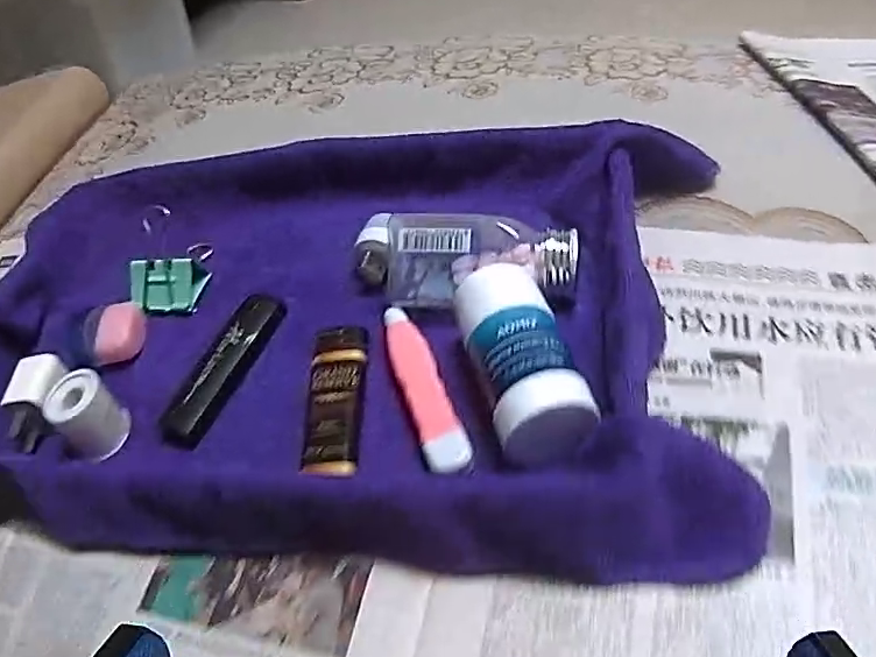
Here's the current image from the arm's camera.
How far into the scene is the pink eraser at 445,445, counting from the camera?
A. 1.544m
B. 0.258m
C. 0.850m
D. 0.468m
B
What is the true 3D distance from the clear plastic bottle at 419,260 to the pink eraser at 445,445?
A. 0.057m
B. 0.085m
B
